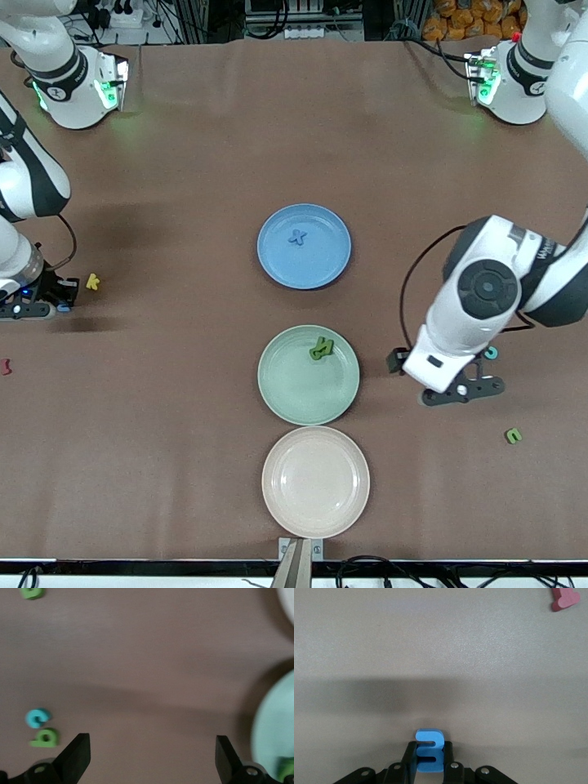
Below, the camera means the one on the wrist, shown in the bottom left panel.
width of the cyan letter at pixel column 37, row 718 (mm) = 29
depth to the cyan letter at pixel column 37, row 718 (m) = 0.28
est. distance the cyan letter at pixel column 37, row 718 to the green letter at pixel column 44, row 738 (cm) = 3
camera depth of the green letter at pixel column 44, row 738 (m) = 0.28
